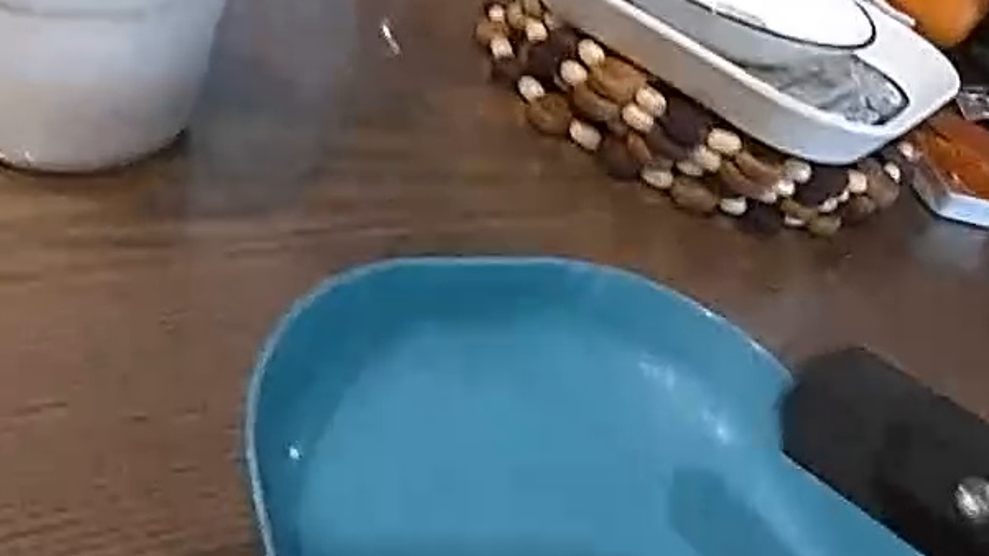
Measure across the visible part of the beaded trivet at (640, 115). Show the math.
True span ≈ 14.5 cm
Edge pixels: (475, 38), (863, 219)
Span in the image = √((863 - 475)² + (219 - 38)²) = 428 px
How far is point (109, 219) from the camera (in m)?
0.223
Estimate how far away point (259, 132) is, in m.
0.264
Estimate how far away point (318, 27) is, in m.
0.318
